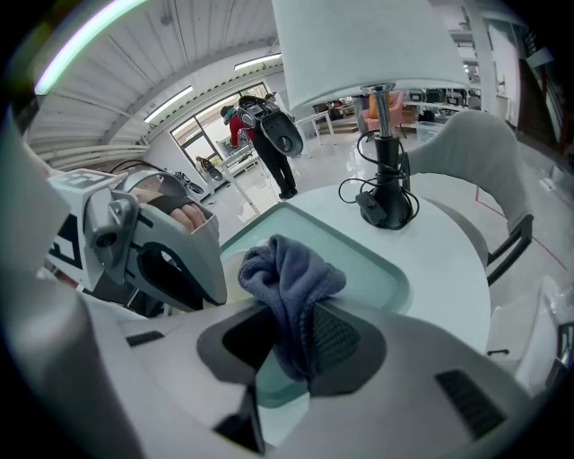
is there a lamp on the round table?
yes, there is
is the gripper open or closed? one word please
closed
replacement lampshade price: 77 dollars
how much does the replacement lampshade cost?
the replacement lampshade costs 77 dollars.
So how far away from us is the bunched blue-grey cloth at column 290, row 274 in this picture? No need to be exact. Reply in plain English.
Relative to the camera, the bunched blue-grey cloth at column 290, row 274 sits at a depth of 0.1 m.
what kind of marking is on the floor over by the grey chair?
a thin red line
